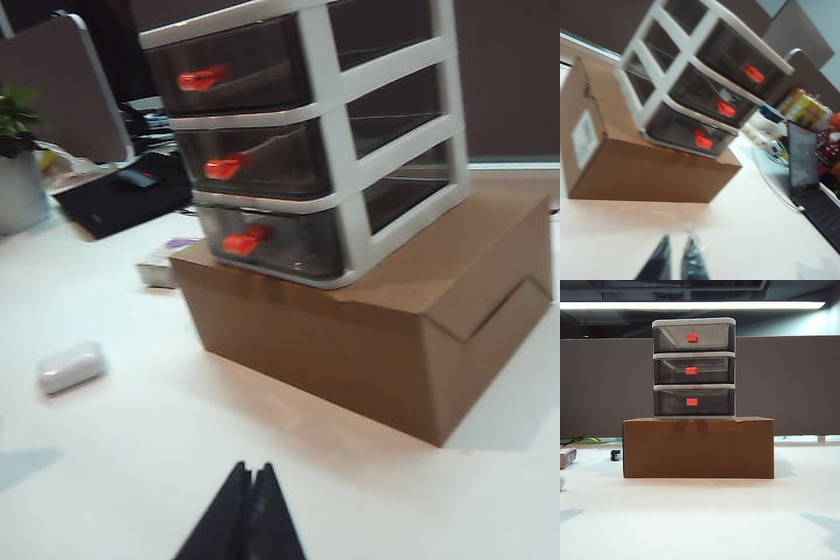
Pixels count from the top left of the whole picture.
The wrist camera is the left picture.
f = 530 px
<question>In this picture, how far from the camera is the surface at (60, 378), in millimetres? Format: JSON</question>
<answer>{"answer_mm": 462}</answer>
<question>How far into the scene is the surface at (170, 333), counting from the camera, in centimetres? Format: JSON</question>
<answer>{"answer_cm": 51}</answer>
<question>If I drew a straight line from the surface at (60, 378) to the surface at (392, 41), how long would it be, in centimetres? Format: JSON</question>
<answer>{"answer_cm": 37}</answer>
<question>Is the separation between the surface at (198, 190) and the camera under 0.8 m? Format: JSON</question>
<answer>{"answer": true}</answer>
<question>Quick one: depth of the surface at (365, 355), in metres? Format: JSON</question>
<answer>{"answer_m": 0.31}</answer>
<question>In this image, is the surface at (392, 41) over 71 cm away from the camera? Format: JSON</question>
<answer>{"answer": false}</answer>
